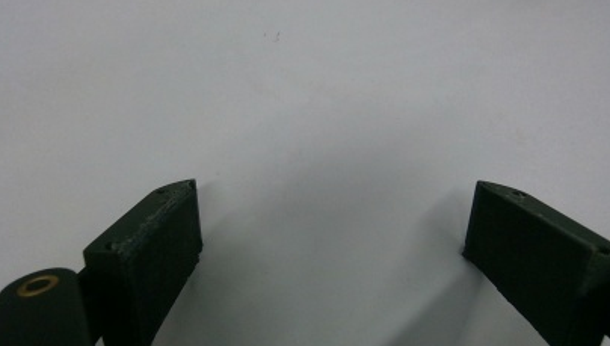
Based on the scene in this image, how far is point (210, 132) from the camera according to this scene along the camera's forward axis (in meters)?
0.123

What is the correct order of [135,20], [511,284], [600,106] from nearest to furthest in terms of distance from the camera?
[511,284] < [600,106] < [135,20]

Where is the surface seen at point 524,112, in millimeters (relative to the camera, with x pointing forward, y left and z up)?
(125, -84, 23)

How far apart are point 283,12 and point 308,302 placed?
125 millimetres

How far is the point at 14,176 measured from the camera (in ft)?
0.380

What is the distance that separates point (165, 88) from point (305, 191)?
0.238ft

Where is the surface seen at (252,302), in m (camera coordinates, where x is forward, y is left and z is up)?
(0.097, 0.015, -0.038)

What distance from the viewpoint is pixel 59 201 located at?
111 millimetres

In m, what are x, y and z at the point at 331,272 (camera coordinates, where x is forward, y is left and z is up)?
(0.100, -0.008, -0.031)

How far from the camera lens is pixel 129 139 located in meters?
0.122

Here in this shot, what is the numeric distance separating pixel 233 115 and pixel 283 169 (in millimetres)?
31

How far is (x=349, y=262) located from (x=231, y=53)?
0.322 ft

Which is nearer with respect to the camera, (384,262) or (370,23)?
(384,262)

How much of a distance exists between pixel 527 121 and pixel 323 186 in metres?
0.082

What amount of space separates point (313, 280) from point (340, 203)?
0.087 feet

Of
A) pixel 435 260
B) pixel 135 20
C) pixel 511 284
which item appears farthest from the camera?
pixel 135 20

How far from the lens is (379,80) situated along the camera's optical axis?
13.2 cm

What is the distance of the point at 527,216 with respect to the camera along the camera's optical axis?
0.071 meters

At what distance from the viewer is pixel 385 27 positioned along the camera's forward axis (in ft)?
0.477

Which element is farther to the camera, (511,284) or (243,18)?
(243,18)

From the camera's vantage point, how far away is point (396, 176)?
0.114m

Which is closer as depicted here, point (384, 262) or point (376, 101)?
point (384, 262)

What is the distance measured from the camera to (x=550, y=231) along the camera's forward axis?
0.066 meters
